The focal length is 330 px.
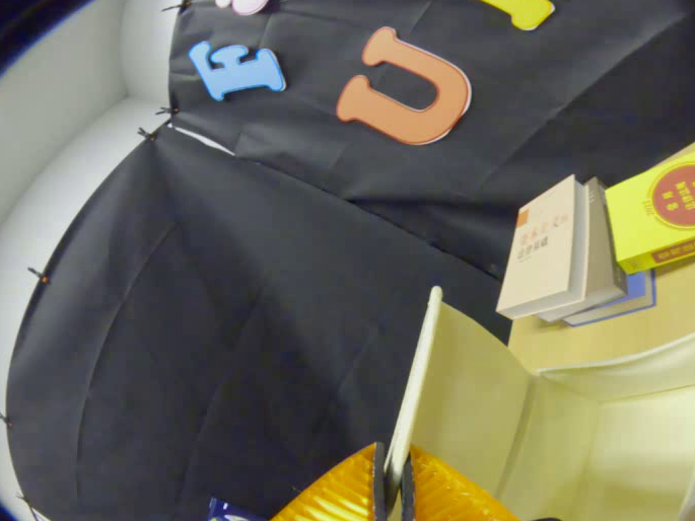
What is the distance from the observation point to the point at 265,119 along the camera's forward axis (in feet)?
3.239

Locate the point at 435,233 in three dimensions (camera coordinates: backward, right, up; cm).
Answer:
(-102.2, 27.9, 10.3)

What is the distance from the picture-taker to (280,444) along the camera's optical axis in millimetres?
812

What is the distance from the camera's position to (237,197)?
3.547 ft

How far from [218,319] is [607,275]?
0.976 meters

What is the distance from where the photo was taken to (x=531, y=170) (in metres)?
0.703

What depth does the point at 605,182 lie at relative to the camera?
0.598 meters

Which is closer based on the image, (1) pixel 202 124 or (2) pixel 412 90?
(2) pixel 412 90

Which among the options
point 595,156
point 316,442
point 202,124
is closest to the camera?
point 595,156

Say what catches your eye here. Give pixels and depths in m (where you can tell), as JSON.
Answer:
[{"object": "black cloth wall", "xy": [200, 335], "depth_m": 0.908}, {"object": "pale storage box", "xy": [617, 437]}]

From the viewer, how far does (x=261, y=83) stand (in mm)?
866

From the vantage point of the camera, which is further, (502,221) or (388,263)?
(388,263)

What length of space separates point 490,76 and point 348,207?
643 millimetres

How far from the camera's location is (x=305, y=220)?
41.48 inches

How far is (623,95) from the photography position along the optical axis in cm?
40.0

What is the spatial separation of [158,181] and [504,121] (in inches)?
46.63

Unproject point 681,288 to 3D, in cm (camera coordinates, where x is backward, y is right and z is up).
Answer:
(-27.6, 46.4, -2.3)

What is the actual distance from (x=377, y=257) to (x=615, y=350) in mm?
752
